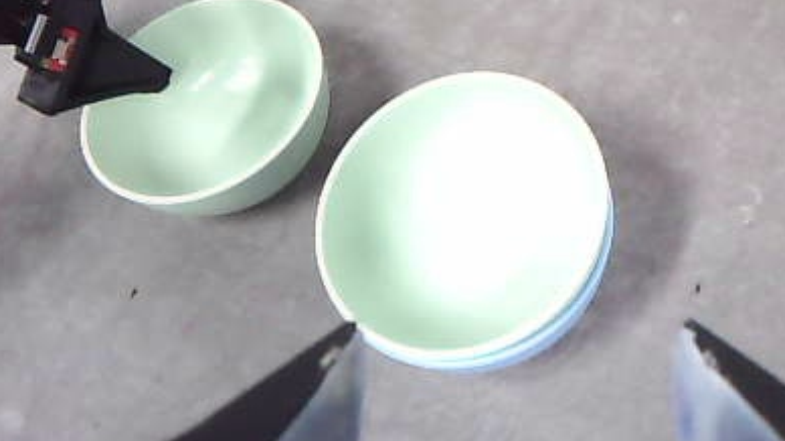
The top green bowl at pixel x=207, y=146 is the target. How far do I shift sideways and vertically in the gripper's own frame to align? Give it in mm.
left 181 millimeters, down 107 millimeters
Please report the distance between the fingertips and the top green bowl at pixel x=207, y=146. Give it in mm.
~436 millimeters
